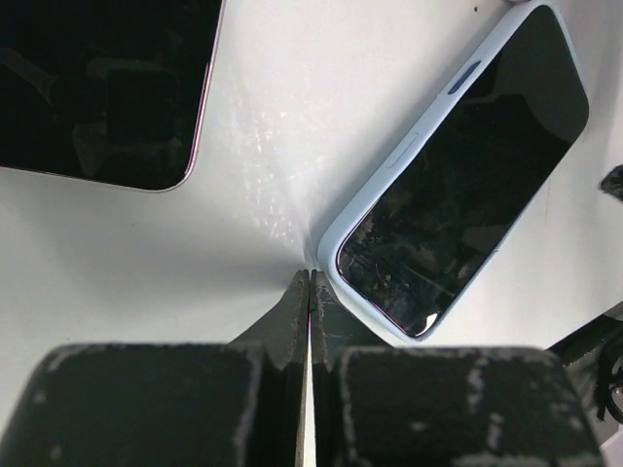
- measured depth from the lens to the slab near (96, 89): 100 mm
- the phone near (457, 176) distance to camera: 163 mm
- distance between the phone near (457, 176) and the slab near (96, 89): 136 mm
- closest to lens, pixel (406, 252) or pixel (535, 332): pixel (406, 252)
